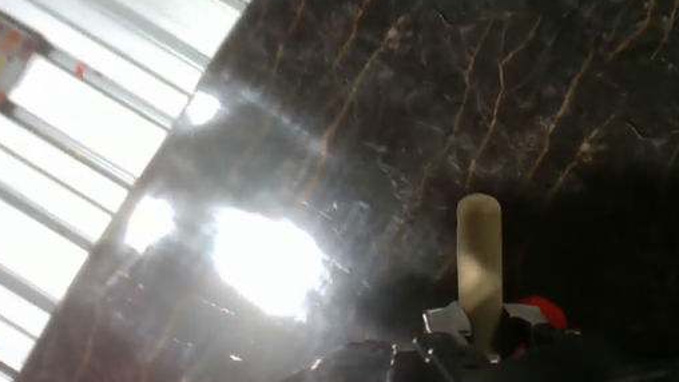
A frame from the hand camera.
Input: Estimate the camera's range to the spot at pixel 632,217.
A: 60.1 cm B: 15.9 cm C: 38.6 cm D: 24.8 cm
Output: C
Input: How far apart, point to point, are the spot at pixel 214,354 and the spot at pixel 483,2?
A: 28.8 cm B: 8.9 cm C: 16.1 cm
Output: A
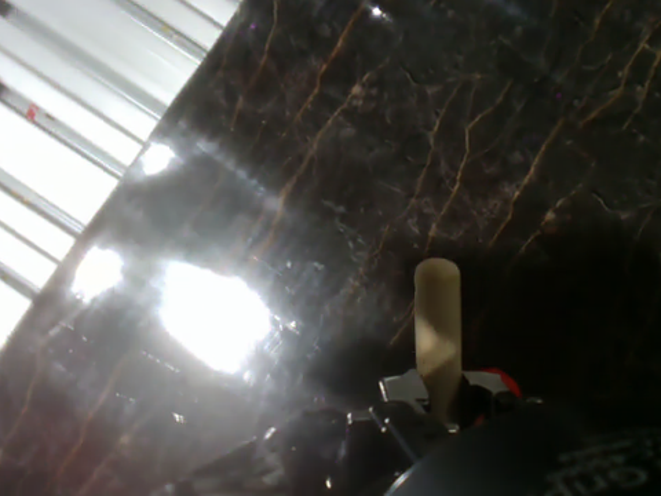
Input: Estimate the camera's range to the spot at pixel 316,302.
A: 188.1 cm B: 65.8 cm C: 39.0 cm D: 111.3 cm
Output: C
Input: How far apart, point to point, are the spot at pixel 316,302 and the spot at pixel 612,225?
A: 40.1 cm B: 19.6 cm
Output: B
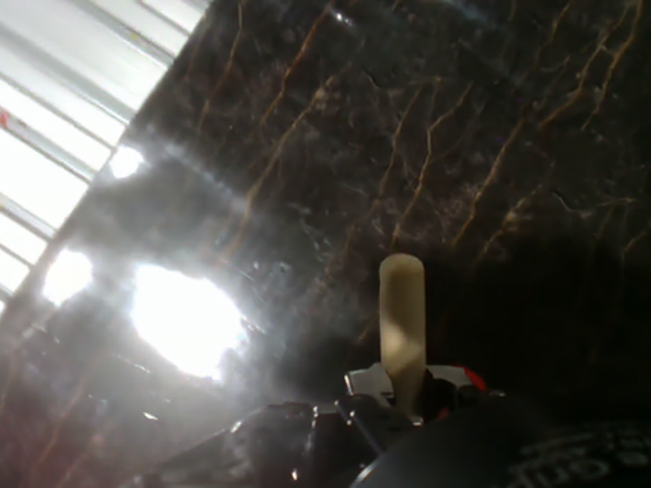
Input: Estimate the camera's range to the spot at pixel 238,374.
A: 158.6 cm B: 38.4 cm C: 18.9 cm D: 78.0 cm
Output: B
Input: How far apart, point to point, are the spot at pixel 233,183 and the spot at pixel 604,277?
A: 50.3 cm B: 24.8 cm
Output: B
